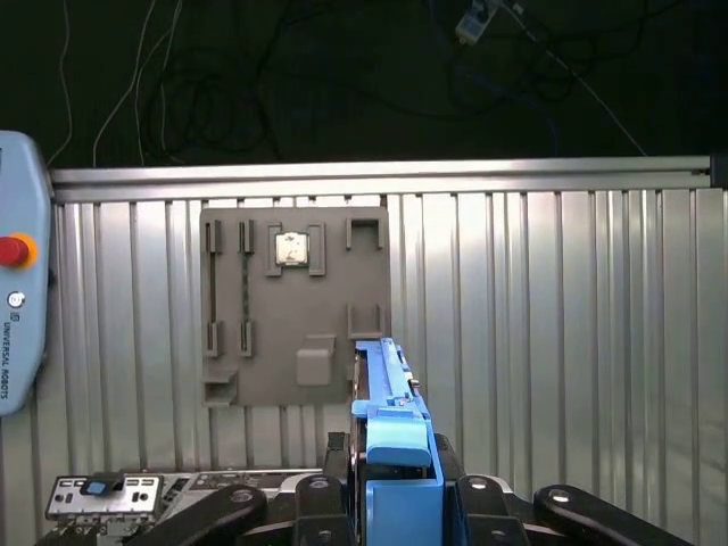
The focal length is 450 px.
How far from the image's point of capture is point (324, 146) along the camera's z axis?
1.325 m

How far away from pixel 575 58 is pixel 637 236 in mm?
1085

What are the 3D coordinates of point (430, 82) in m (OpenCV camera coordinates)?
(0.198, -0.585, 1.334)

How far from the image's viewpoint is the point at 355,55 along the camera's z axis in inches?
51.96

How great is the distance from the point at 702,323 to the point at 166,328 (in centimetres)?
61.8

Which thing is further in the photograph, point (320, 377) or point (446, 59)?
point (446, 59)

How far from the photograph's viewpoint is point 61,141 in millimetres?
1319

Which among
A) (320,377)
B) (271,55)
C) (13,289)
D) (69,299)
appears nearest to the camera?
(320,377)

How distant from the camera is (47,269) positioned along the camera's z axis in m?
0.466

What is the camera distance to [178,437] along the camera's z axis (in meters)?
0.503

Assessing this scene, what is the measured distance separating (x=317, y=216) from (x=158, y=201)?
178mm

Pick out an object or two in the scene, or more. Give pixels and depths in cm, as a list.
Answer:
- disk [386, 381]: 18.5 cm

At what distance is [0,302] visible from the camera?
0.459 metres

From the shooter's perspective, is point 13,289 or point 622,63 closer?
point 13,289

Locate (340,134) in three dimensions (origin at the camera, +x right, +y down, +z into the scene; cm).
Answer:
(-6.9, -42.5, 132.6)

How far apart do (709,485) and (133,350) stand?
0.684m

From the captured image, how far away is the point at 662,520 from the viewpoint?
0.524 meters

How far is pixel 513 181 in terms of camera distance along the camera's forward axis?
509mm
